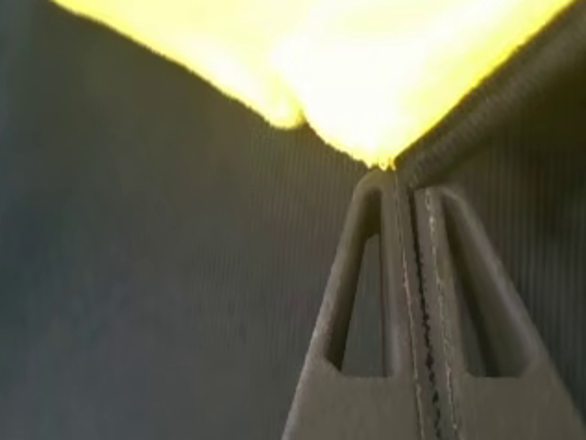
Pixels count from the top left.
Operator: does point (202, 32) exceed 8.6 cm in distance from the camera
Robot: yep
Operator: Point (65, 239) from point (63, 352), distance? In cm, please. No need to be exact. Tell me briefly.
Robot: Best guess: 4 cm.
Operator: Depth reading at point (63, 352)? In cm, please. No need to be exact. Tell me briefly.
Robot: Looks like 22 cm.
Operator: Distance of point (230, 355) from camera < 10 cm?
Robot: nope
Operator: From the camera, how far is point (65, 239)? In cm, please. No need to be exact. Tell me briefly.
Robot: Around 23 cm.
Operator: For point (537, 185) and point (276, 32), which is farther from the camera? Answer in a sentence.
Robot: I think point (276, 32).
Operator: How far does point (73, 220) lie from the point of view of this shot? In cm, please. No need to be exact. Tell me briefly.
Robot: Estimated at 23 cm.
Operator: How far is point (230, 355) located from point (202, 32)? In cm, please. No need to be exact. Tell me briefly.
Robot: approx 10 cm
